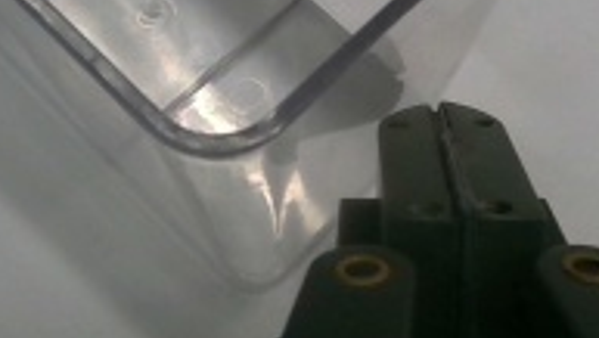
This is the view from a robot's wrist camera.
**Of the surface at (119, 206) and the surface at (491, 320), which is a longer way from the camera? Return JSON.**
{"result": "surface at (119, 206)"}

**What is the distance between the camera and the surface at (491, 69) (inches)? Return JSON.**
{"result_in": 6.1}

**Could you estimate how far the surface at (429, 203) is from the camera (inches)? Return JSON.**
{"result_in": 3.2}

